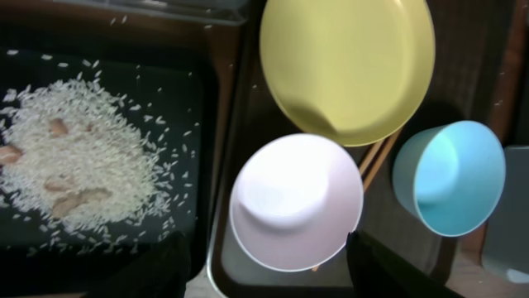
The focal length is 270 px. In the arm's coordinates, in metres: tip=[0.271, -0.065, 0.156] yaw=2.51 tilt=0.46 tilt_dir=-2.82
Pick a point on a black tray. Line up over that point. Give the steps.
Black tray: at (52, 272)
Where the gripper would land: (217, 170)
Gap right in the image ≈ -0.135 m
Gap up in the image ≈ -0.079 m
Image right, in the arm's axes = (cos(yaw), sin(yaw)) = (cos(2.51), sin(2.51)) = (-0.807, 0.590)
Image up, in the arm's axes = (-sin(yaw), cos(yaw)) = (-0.590, -0.807)
Move = gap right × image right + gap up × image up = -0.135 × (-0.807, 0.590) + (-0.079) × (-0.590, -0.807) = (0.156, -0.016) m
Goal = tip + move = (0.271, -0.065) + (0.156, -0.016) = (0.427, -0.081) m
Length of the move = √(0.156² + (-0.016)²) = 0.157 m
Lined up to begin with (within 0.02 m)? 0.157 ≥ 0.02, so no
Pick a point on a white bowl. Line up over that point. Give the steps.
White bowl: at (296, 203)
Where the gripper would land: (217, 170)
Gap right in the image ≈ 0.079 m
Gap up in the image ≈ -0.037 m
Image right, in the arm's axes = (cos(yaw), sin(yaw)) = (cos(2.51), sin(2.51)) = (-0.807, 0.590)
Image up, in the arm's axes = (-sin(yaw), cos(yaw)) = (-0.590, -0.807)
Move = gap right × image right + gap up × image up = 0.079 × (-0.807, 0.590) + (-0.037) × (-0.590, -0.807) = (-0.042, 0.076) m
Goal = tip + move = (0.271, -0.065) + (-0.042, 0.076) = (0.229, 0.011) m
Length of the move = √((-0.042)² + 0.076²) = 0.087 m
Lined up to begin with (within 0.02 m)? 0.087 ≥ 0.02, so no
